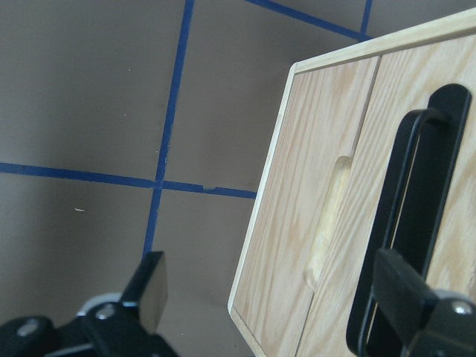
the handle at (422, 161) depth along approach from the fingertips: 0.08 m
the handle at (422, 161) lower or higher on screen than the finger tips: higher
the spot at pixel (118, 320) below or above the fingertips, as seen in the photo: below
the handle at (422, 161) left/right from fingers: 0.10 m right
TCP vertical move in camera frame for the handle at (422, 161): up
